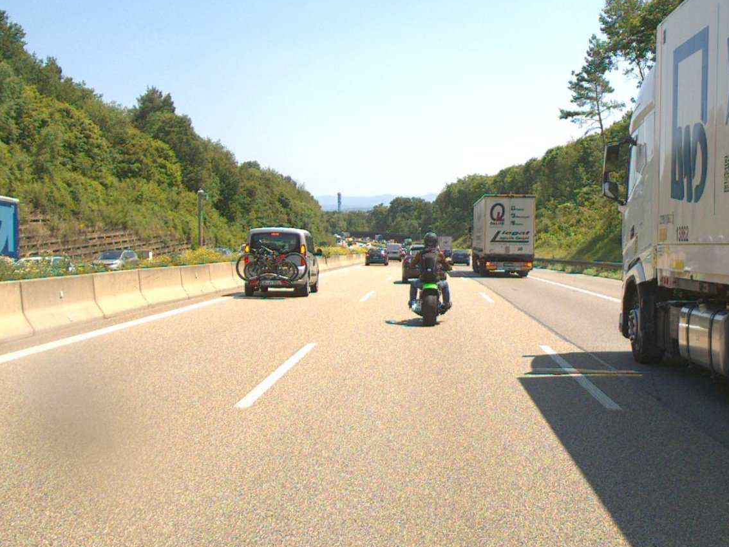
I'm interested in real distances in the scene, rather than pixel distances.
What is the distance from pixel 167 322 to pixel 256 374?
7.87 meters

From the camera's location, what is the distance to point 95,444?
798cm

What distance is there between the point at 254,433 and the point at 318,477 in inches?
65.6

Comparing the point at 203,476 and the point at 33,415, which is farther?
the point at 33,415

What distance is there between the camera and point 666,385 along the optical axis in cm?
1100

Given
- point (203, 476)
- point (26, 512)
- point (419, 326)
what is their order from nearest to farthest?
point (26, 512), point (203, 476), point (419, 326)

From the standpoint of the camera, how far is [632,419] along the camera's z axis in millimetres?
9055

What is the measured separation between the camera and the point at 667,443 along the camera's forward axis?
309 inches

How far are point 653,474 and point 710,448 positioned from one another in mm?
1061

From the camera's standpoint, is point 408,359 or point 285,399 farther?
point 408,359

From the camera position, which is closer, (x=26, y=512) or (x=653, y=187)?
(x=26, y=512)

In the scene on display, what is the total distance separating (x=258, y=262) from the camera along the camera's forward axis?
27.8 metres

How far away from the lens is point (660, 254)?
39.6 feet

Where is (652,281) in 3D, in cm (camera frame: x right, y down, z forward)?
(347, 10, 1234)

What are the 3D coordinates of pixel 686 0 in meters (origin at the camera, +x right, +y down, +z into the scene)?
(3.39, -2.74, 10.64)

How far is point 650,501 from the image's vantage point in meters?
6.08

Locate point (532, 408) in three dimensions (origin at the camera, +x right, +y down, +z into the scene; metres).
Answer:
(1.56, 1.19, 9.60)

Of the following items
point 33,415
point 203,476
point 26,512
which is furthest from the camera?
point 33,415

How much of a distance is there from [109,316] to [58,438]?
40.8 ft

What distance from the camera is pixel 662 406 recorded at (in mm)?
9641

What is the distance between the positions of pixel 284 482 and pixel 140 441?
5.78 feet

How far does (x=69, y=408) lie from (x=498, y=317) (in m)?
12.9

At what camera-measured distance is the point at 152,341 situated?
16063 millimetres
